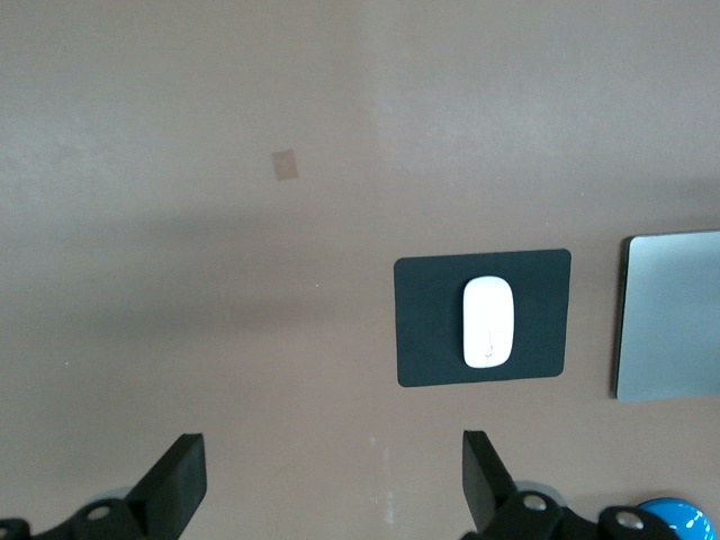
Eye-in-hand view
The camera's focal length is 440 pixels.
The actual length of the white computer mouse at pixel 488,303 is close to 11 cm.
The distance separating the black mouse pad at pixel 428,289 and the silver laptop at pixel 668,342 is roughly 31 cm.
